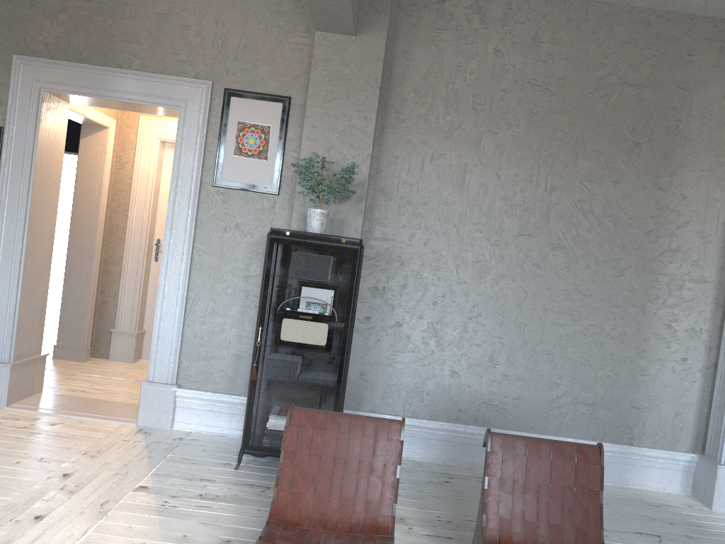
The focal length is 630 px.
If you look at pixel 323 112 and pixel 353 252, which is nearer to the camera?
pixel 353 252

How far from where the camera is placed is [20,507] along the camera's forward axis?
116 inches

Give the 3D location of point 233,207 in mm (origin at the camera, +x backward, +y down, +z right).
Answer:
(-4316, -446, -1071)

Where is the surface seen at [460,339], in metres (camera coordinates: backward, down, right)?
(-4.37, 0.47, 0.49)

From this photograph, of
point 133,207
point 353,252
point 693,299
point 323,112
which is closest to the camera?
point 353,252

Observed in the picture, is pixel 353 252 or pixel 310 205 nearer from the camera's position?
pixel 353 252

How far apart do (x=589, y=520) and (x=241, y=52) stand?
355 centimetres

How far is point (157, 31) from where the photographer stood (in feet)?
14.0

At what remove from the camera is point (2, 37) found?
4258 millimetres

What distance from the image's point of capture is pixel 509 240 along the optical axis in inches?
171

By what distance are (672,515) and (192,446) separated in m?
3.08

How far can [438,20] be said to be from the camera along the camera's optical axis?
429 cm

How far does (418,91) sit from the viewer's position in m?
4.31

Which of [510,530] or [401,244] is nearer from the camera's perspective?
[510,530]

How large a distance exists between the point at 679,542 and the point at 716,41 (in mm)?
3266

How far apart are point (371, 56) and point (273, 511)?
2874mm

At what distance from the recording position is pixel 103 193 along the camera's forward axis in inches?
231

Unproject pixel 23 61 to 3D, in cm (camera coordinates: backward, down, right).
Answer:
(-425, -143, -248)

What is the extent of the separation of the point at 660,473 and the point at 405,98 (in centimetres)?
317

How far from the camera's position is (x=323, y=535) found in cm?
240

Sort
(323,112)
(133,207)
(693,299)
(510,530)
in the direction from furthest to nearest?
(133,207), (693,299), (323,112), (510,530)

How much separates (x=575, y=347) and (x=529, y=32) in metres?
2.19

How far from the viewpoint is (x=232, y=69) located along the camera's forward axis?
428 centimetres
